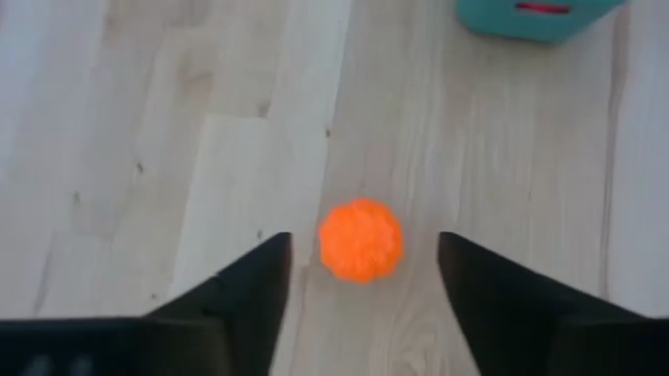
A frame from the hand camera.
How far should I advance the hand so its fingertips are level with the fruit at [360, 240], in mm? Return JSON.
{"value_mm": 74}
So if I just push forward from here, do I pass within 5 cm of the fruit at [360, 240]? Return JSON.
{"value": true}
